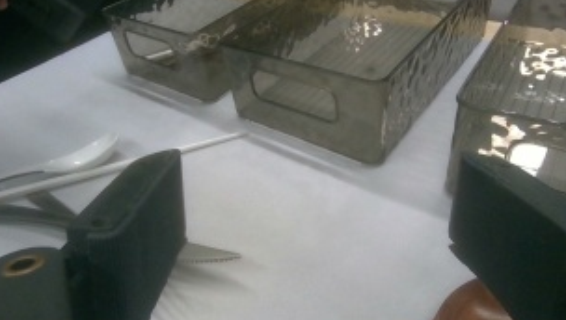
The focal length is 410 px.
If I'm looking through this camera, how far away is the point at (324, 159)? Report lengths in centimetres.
The depth is 32.5 centimetres.
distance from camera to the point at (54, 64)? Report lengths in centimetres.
Somewhere near 52.3 centimetres.
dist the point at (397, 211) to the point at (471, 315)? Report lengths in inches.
I get 3.4 inches.
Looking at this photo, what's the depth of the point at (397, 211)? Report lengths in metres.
The depth is 0.279 metres.
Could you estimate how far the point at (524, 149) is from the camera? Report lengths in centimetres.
Its depth is about 23.1 centimetres.
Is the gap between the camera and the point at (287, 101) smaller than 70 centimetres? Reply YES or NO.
YES
